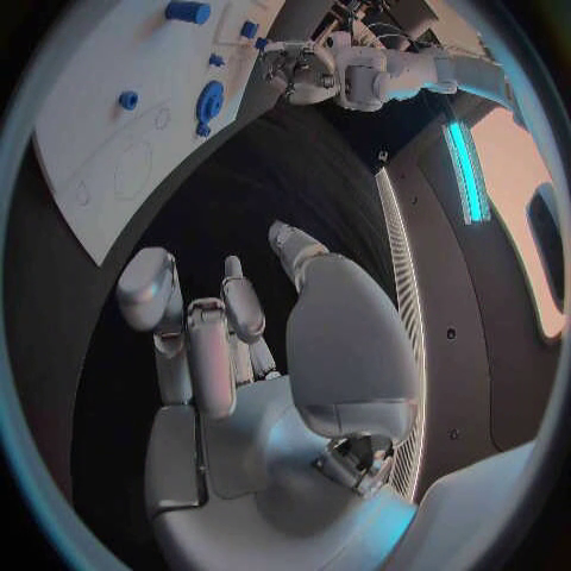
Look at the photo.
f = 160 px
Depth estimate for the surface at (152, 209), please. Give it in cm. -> 21.4 cm.
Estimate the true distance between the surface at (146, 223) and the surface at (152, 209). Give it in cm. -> 2.1 cm.
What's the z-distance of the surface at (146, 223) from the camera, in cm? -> 21.1 cm.
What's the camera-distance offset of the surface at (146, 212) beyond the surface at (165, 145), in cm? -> 4.3 cm.
